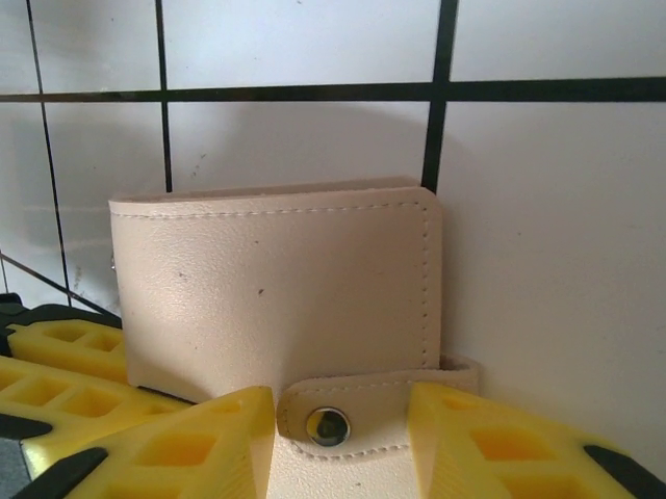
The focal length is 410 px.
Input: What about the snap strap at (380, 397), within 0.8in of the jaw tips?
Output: Yes
